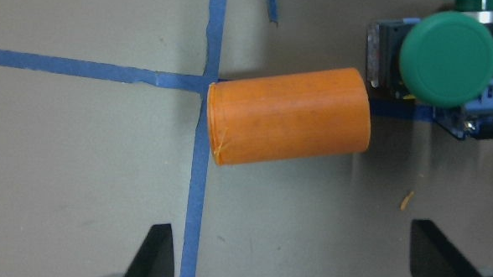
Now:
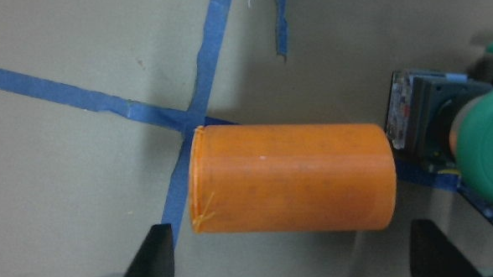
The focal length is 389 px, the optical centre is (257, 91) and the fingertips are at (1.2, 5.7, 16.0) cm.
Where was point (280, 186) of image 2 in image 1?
[277, 118]
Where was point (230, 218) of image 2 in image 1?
[242, 147]
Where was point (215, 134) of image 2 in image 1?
[224, 86]
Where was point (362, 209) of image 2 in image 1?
[345, 132]
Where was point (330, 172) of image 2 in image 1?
[316, 104]
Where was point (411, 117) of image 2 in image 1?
[380, 58]
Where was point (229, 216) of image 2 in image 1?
[241, 146]
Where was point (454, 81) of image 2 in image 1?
[410, 23]
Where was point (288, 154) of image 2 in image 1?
[282, 94]
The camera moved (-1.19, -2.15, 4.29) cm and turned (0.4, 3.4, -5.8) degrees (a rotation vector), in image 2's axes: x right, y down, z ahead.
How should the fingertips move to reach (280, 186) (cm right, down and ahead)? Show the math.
In image 1: (277, 118)
Lens distortion: small
Corrected for the turn = (277, 118) rotated by (-0.4, -3.4, 5.8) degrees = (251, 121)
Shift in y = 121 - 186 = -65 px
Pixels from centre = 121 - 91 = 30 px
Depth = (focal length * move down - pixels from centre * move ahead) / shift = (389 * (-2.15) - 30 * 4.29) / (-65) = (-836.35 - 128.7) / (-65) = -965.05 / (-65) = 14.8 cm
Right of the camera = (x - centre x) * depth / focal length = (280 - 257) * 14.8 / 389 = 0.9 cm
Down from the camera = (y - centre y) * depth / focal length = (186 - 91) * 14.8 / 389 = 3.6 cm
From the fingertips = (right, down, depth) - fingertips = (0.9, 3.6, 14.8) - (1.2, 5.7, 16.0) = (-0.3, -2.1, -1.2) cm
Between the fingers? no
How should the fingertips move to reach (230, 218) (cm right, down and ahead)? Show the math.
In image 1: (242, 147)
Lens distortion: small
Corrected for the turn = (242, 147) rotated by (-0.4, -3.4, 5.8) degrees = (213, 147)
Shift in y = 147 - 218 = -71 px
Pixels from centre = 147 - 91 = 56 px
Depth = (focal length * move down - pixels from centre * move ahead) / shift = (389 * (-2.15) - 56 * 4.29) / (-71) = (-836.35 - 240.24) / (-71) = -1076.59 / (-71) = 15.2 cm
Right of the camera = (x - centre x) * depth / focal length = (230 - 257) * 15.2 / 389 = -1.1 cm
Down from the camera = (y - centre y) * depth / focal length = (218 - 91) * 15.2 / 389 = 5.0 cm
From the fingertips = (right, down, depth) - fingertips = (-1.1, 5.0, 15.2) - (1.2, 5.7, 16.0) = (-2.3, -0.7, -0.8) cm
Between the fingers? maybe
